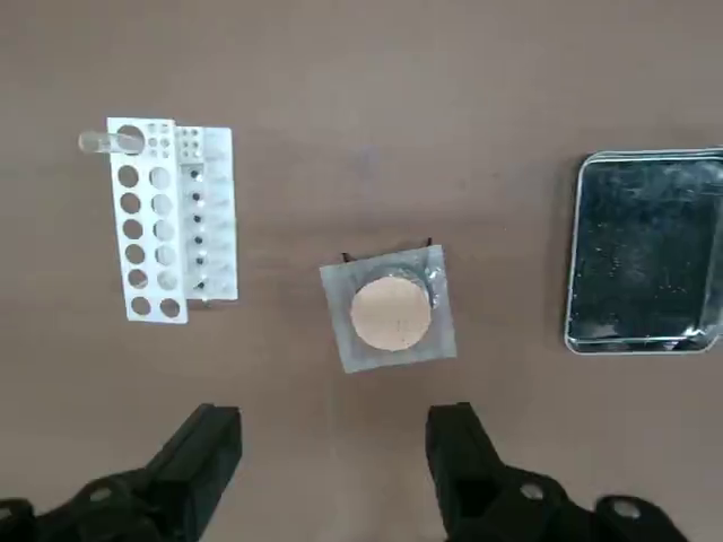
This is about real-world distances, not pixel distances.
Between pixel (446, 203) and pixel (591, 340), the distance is 274 mm.
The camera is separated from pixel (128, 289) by 489 mm.
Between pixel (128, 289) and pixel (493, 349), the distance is 466 mm.
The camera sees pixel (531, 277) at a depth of 575 mm.
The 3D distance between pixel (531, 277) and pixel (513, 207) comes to 97 mm.
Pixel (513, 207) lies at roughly 553 mm from the camera.
